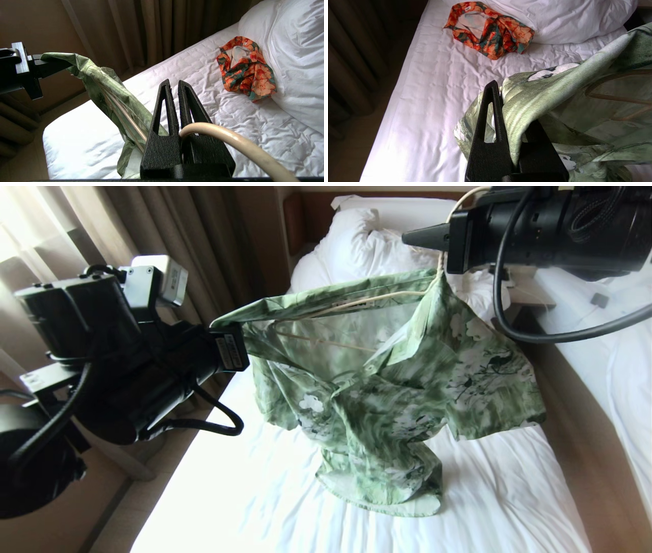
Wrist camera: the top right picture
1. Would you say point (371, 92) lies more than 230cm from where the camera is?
No.
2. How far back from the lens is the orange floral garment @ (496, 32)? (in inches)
33.7
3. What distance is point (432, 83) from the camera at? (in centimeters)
77.1
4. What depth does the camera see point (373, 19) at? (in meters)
1.499
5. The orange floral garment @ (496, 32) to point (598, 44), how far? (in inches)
21.6
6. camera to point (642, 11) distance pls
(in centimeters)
157.0
